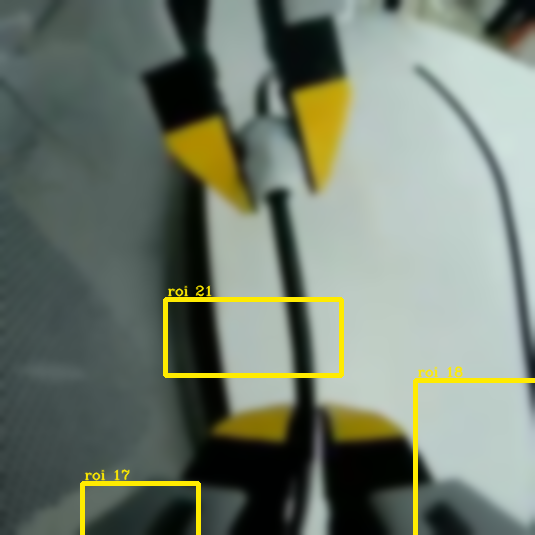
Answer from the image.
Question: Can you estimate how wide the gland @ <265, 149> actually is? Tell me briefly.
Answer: 0.8 inches or so.

